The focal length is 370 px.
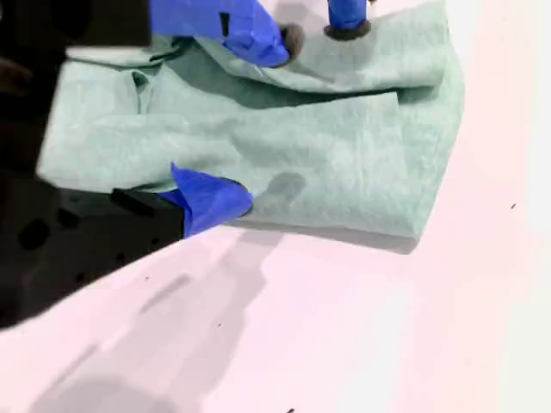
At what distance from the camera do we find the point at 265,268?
0.172 metres

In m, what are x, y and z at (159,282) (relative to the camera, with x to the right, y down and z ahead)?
(-0.063, 0.043, 0.175)

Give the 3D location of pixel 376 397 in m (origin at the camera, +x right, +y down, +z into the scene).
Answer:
(0.030, 0.079, 0.137)

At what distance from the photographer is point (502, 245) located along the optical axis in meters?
0.167

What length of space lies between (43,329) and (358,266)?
0.143 m

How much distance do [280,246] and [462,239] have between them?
8.4 cm

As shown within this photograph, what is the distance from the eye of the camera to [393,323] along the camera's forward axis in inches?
5.96

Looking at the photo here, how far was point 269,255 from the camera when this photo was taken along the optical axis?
177mm

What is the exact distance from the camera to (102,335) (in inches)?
6.41

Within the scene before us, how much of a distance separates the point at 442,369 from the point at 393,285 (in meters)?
0.037

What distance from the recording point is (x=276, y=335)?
154 millimetres

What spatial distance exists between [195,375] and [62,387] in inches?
2.14

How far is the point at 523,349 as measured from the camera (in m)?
0.141

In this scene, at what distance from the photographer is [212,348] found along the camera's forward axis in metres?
0.154

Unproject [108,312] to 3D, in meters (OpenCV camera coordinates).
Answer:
(-0.083, 0.056, 0.169)

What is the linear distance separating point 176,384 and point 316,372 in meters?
0.055

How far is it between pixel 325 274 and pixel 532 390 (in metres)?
0.085

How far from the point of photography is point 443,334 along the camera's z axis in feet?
0.482
